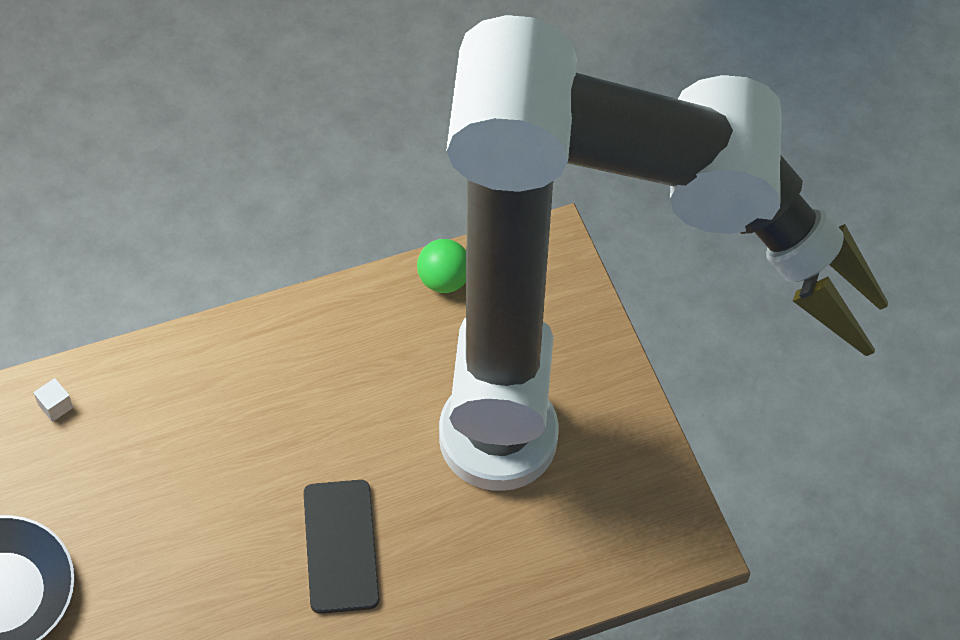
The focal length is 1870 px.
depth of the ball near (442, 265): 226 cm
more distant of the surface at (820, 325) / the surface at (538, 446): the surface at (820, 325)
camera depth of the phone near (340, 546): 212 cm
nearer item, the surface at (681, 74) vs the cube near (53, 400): the cube near (53, 400)
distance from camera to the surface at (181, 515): 215 cm
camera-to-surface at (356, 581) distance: 210 cm
